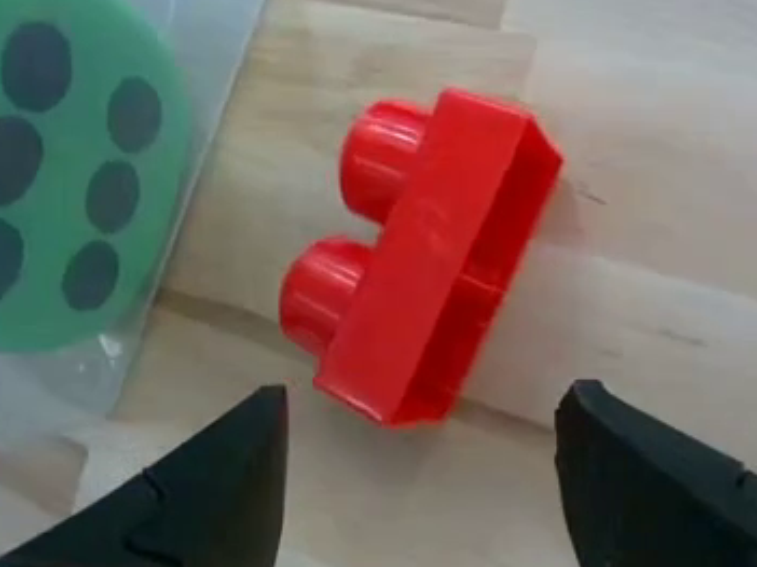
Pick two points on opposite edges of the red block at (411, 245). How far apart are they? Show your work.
Real span ≈ 6.3 cm
Edge pixels: (342, 399), (480, 95)
Apparent span = sqrt((480 - 342)^2 + (399 - 95)^2) = 334 px
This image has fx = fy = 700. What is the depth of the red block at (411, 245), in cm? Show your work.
Depth = focal length * real span / apparent span = 700 * 6.3 / 334 = 13.2 cm
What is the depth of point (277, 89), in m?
0.18
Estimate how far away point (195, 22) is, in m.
0.19
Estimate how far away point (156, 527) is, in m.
0.06
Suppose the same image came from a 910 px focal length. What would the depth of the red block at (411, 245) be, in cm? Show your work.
Depth = focal length * real span / apparent span = 910 * 6.3 / 334 = 17.2 cm
